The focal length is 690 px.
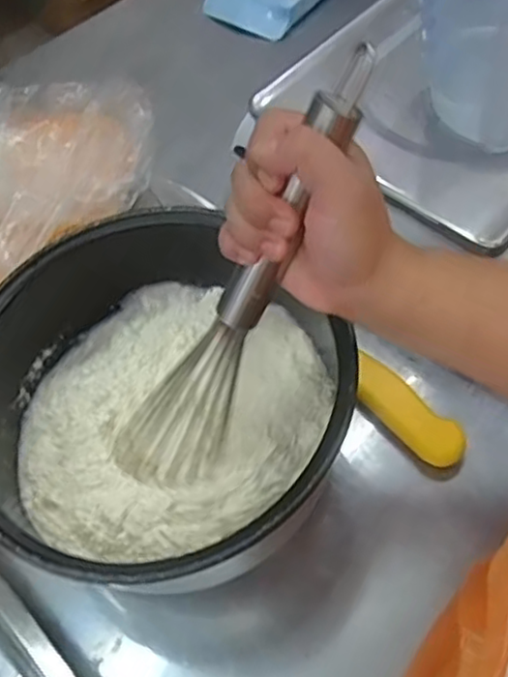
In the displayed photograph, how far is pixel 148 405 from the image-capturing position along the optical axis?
0.478 metres

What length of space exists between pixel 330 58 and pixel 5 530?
428mm

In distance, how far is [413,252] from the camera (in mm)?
332

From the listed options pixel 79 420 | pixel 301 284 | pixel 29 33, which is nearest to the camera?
pixel 301 284

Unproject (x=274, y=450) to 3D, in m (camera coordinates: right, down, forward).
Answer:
(0.013, 0.071, 0.447)

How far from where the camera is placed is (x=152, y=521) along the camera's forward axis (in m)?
0.424

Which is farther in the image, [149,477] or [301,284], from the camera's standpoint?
[149,477]

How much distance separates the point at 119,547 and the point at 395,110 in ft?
1.194

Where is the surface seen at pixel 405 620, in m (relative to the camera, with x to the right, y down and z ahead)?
(0.095, 0.175, 0.440)

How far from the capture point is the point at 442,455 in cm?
46.7

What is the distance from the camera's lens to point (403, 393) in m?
0.492

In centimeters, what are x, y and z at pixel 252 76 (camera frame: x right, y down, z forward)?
(-0.2, -28.6, 74.2)

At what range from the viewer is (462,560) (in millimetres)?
453

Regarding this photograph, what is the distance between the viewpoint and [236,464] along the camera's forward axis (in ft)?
1.456

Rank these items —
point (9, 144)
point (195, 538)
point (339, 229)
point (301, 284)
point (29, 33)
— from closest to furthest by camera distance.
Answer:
point (339, 229) < point (301, 284) < point (195, 538) < point (9, 144) < point (29, 33)

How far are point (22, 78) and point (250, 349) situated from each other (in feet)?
1.462

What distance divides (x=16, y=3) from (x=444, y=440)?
1888 millimetres

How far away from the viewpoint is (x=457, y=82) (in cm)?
49.2

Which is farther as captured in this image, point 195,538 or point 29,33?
point 29,33

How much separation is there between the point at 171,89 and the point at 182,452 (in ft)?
1.408

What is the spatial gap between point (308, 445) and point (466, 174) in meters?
0.229

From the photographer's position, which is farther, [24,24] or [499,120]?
[24,24]

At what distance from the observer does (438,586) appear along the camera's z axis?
447 mm
